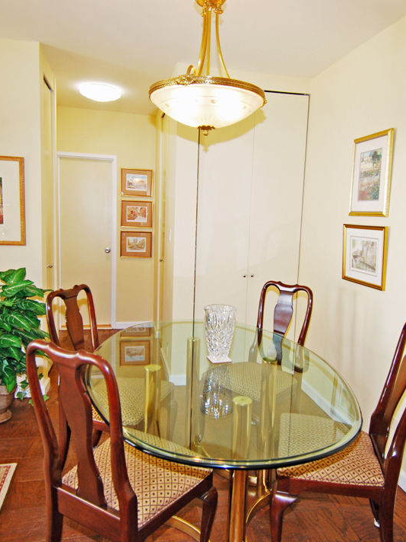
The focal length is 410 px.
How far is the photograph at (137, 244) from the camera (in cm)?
488.4
